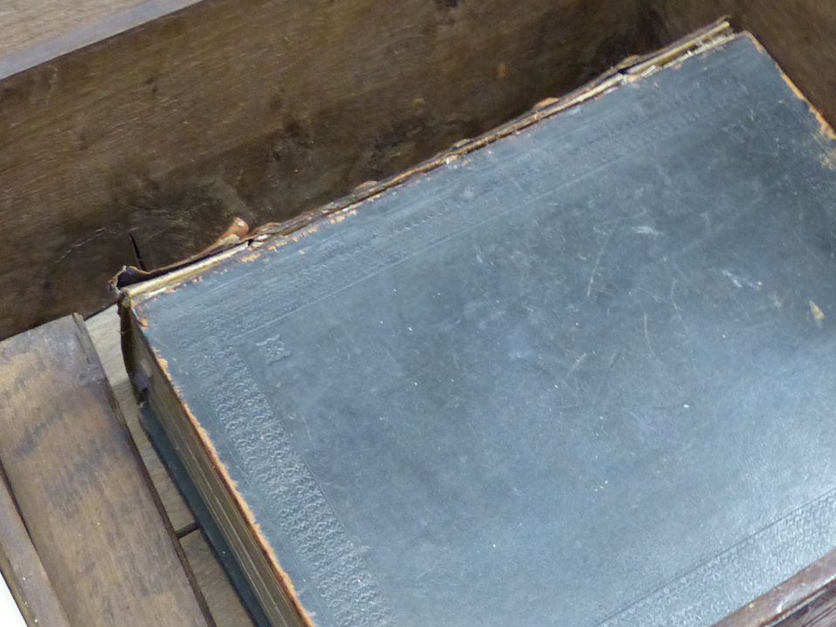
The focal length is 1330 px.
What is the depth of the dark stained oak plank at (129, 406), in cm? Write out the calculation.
Endpoints: (99, 312), (181, 537)
Real size ≈ 19.0 cm
Size in pixels = √((181 - 99)² + (537 - 312)²) = 239 px
Depth = focal length · real size / size in pixels = 1330 · 19.0 / 239 = 105.7 cm
